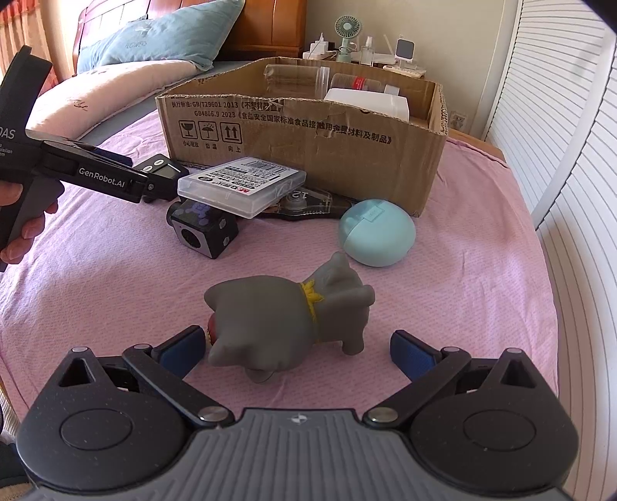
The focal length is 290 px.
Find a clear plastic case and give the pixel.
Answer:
(242, 184)

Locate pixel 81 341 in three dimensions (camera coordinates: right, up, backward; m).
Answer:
(-0.141, -0.049, -0.141)

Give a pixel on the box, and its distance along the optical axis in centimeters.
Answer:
(309, 130), 19.2 centimeters

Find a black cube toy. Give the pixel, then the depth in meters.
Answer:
(204, 231), 0.170 meters

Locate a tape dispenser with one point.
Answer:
(305, 200)

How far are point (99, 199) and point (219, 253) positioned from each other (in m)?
0.166

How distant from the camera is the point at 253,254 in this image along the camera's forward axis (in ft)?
0.627

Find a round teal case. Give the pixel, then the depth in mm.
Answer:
(378, 237), 177 mm

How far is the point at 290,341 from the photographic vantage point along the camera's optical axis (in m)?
0.108

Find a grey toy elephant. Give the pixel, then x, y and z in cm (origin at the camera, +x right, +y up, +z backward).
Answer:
(289,316), at (-0.4, -2.0, -11.1)

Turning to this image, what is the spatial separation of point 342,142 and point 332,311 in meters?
0.130

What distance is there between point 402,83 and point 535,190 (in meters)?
0.504

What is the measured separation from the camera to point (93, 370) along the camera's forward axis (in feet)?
0.213

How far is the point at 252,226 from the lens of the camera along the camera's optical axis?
0.209 meters

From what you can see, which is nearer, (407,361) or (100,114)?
(407,361)

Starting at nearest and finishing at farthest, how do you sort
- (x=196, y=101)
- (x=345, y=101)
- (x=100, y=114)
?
(x=196, y=101) < (x=345, y=101) < (x=100, y=114)

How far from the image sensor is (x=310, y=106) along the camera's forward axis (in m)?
0.177

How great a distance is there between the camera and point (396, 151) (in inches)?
6.98

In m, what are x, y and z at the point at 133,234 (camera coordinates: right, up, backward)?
(-0.134, 0.024, -0.203)

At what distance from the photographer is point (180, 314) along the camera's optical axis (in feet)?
0.525

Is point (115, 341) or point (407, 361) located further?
point (115, 341)

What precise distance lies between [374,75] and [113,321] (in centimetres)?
41.7

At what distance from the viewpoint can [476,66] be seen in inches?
32.46
